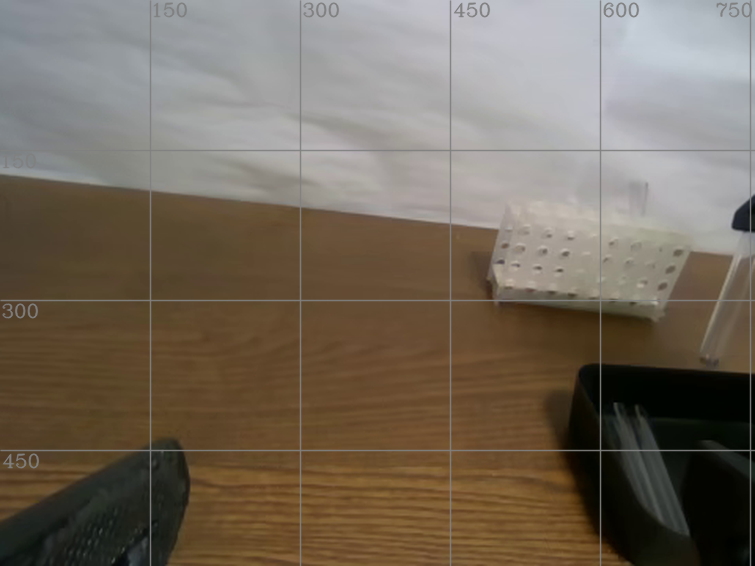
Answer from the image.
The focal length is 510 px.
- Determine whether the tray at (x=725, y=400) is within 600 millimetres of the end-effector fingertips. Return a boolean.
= True
